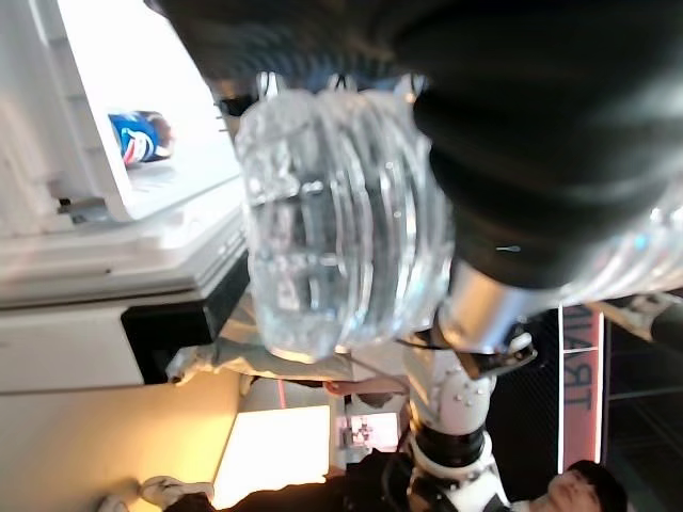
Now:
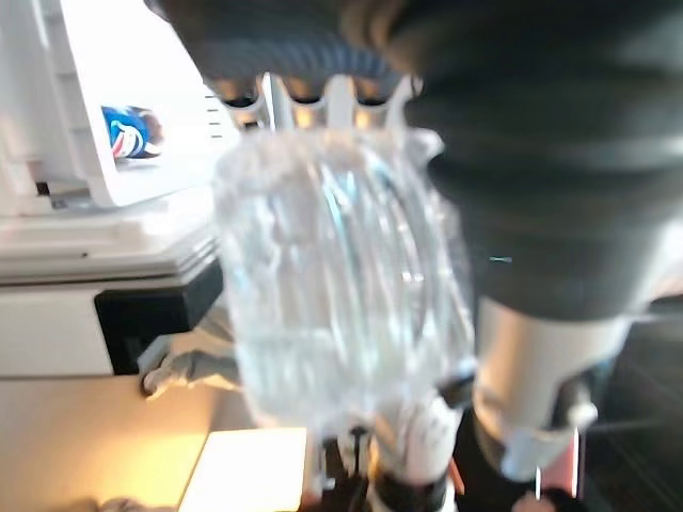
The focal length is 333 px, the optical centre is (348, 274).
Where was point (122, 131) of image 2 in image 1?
[132, 138]
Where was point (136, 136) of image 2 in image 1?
[146, 141]
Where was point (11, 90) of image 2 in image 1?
[22, 113]
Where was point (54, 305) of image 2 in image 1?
[86, 324]
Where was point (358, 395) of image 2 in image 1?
moved
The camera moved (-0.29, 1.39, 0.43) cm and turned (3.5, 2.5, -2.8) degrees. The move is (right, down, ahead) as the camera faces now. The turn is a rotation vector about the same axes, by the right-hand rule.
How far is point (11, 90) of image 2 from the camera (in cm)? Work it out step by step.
In image 1: (22, 113)
Lens distortion: small
Without the rotation = (22, 113) rotated by (-3.5, -2.5, 2.8) degrees = (11, 115)
Disparity in y = 115 - 90 = 25 px
Pixels from centre = 115 - 274 = -159 px
Depth = (focal length × move down - pixels from centre × move ahead) / disparity = (333 × 1.39 - (-159) × 0.43) / 25 = (462.87 - (-68.37)) / 25 = 531.24 / 25 = 21.2 cm
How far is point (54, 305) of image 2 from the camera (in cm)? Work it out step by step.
In image 1: (86, 324)
Lens distortion: small
Without the rotation = (86, 324) rotated by (-3.5, -2.5, 2.8) degrees = (56, 333)
Disparity in y = 333 - 305 = 28 px
Pixels from centre = 333 - 274 = 59 px
Depth = (focal length × move down - pixels from centre × move ahead) / disparity = (333 × 1.39 - 59 × 0.43) / 28 = (462.87 - 25.37) / 28 = 437.5 / 28 = 15.6 cm
